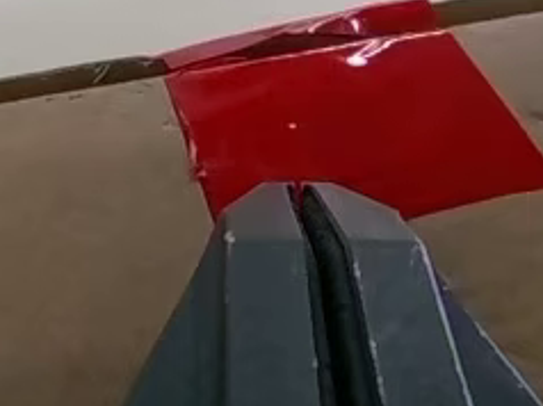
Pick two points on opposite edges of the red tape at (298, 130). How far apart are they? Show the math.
True span ≈ 4.5 cm
Opposite edges: (189, 154), (492, 90)
Span in the image = √((492 − 189)² + (154 − 90)²) = 310 px
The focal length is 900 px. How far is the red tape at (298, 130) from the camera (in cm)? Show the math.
Depth = focal length × true span ÷ span in the image = 900 × 4.5 ÷ 310 = 13.1 cm
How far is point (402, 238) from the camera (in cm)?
7.6
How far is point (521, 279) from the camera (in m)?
0.108
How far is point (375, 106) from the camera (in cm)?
12.7
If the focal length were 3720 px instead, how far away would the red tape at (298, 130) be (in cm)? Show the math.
Depth = focal length × true span ÷ span in the image = 3720 × 4.5 ÷ 310 = 54.0 cm
